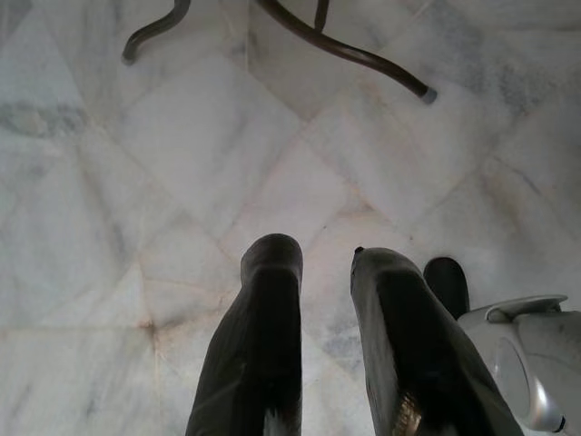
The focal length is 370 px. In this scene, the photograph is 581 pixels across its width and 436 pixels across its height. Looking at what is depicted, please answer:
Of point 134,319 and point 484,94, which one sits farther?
point 134,319

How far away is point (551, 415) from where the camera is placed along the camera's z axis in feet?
0.90

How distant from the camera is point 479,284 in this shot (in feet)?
2.00

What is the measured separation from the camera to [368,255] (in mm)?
91

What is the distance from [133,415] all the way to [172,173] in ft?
1.54

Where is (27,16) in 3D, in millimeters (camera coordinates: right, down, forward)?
(-617, -467, 861)

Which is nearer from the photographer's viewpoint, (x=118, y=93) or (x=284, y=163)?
(x=284, y=163)

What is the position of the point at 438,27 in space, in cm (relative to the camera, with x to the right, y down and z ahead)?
(25.7, -33.4, 64.9)

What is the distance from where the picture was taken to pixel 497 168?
24.32 inches

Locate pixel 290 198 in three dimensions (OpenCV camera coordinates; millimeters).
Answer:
(-6, -34, 677)

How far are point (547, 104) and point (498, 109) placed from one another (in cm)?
7.5

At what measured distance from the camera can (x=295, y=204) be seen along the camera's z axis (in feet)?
2.21

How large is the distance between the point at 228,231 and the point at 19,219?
0.49 m

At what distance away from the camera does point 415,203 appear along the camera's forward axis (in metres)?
0.64

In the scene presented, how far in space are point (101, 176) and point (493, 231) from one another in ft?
2.47

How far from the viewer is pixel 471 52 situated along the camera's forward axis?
25.06 inches

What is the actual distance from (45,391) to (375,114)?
2.764ft

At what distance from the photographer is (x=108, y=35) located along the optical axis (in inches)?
31.60

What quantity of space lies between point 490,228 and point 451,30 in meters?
0.35

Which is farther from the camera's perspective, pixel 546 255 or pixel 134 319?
pixel 134 319

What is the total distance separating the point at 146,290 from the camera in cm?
71.9
